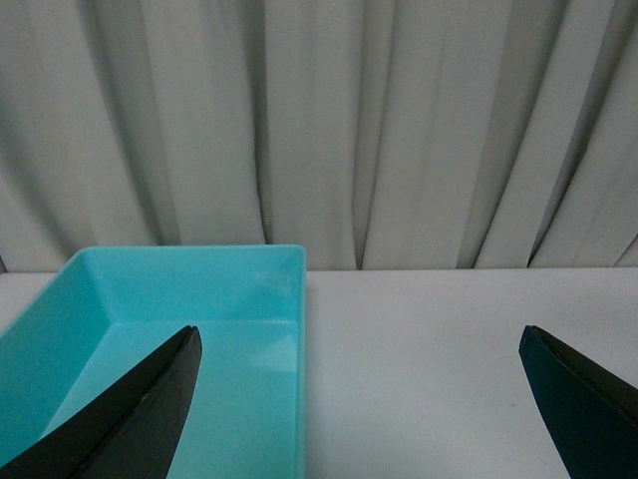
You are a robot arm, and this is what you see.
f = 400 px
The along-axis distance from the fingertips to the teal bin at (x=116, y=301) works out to 0.283 m.
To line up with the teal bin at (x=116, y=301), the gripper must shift left.
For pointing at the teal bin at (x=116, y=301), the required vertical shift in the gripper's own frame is down.
